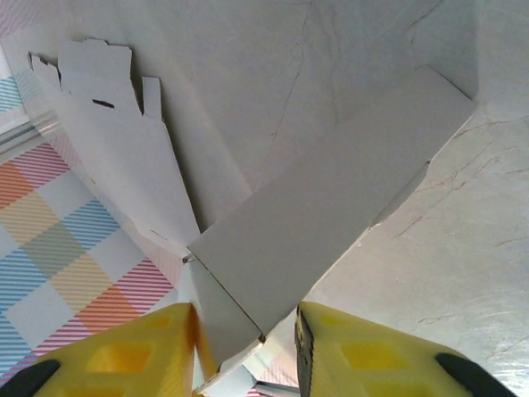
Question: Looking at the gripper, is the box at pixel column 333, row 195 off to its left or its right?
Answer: Right.

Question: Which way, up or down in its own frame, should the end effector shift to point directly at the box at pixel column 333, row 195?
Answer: Up.

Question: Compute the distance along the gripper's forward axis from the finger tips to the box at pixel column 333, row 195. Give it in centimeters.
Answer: Approx. 2.5cm.

